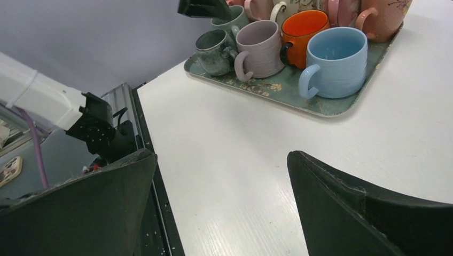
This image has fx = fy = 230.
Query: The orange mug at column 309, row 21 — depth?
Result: 45.4 centimetres
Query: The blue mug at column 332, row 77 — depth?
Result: 38.0 centimetres
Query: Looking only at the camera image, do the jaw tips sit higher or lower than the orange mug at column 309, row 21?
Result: lower
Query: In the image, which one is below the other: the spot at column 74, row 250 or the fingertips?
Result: the spot at column 74, row 250
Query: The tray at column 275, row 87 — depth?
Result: 48.3 centimetres
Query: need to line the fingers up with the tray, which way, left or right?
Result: right
